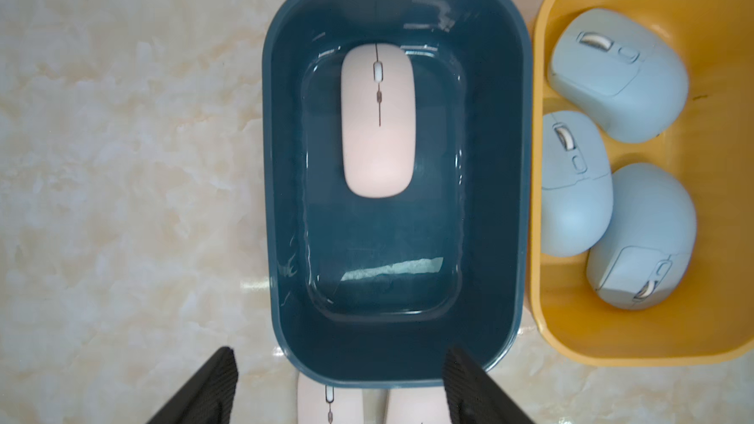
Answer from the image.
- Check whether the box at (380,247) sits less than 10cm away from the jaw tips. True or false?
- false
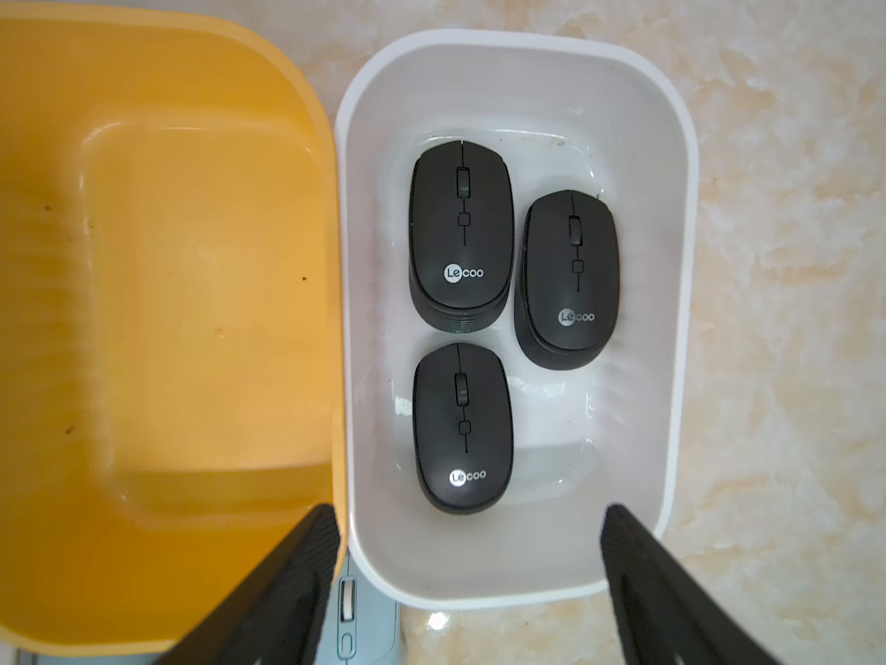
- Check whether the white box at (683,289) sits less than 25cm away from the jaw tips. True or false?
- true
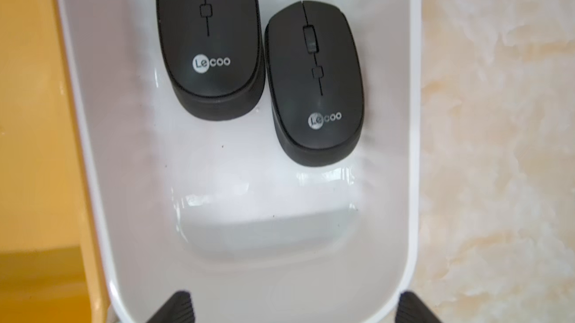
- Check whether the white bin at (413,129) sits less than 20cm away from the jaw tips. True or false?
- true
